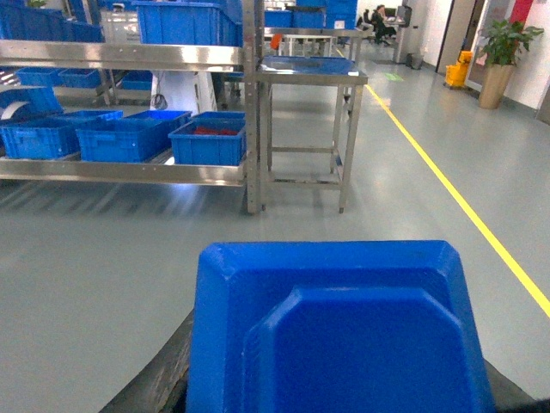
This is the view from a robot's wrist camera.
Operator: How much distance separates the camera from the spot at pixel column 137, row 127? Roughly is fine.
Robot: 2.11 metres.
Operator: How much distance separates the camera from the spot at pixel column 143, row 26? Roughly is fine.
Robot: 1.43 metres.
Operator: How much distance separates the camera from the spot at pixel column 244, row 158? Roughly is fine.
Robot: 1.88 metres.
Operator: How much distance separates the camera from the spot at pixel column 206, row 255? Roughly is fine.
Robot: 0.06 metres.
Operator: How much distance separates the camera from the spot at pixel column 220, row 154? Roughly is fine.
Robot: 1.75 metres.
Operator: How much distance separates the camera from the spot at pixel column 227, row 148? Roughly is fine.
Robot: 1.73 metres.
